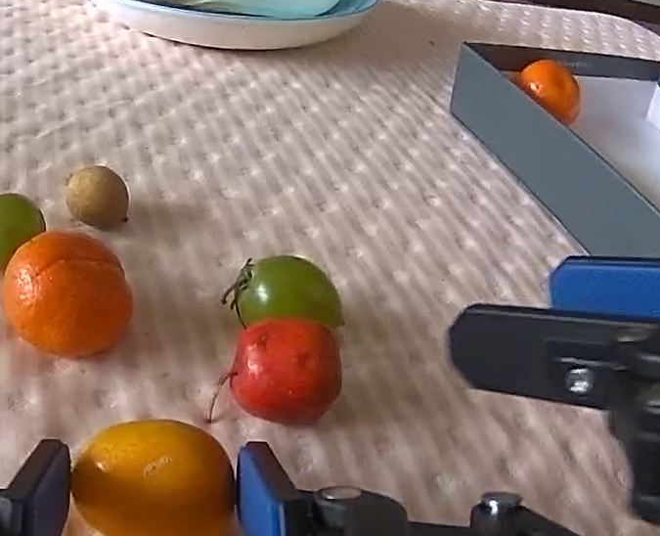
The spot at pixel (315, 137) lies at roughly 353 millimeters from the camera.
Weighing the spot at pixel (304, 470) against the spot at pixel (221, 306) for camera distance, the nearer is the spot at pixel (304, 470).
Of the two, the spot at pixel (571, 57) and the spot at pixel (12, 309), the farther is the spot at pixel (571, 57).
